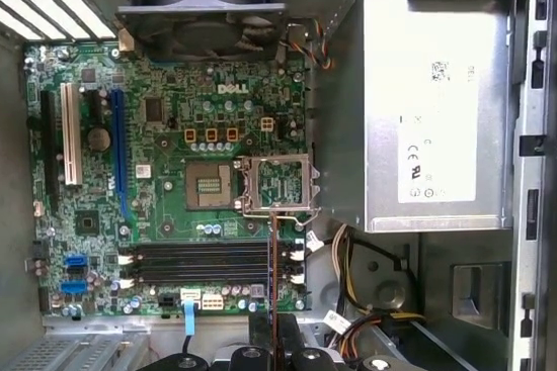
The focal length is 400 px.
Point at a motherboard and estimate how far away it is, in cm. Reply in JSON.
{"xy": [165, 164], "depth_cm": 35.3}
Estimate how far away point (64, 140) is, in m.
0.337
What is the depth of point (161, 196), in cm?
35.6
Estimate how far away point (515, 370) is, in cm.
21.6
